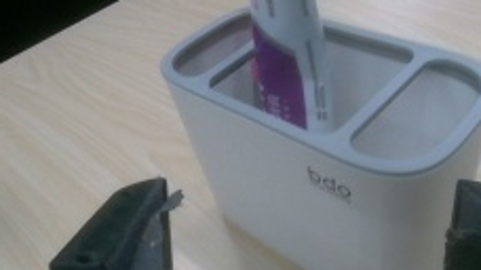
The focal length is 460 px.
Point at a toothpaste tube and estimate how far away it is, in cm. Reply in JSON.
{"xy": [287, 30], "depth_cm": 18.8}
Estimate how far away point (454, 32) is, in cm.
41.1
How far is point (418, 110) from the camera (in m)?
0.201
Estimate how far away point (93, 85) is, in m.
0.443
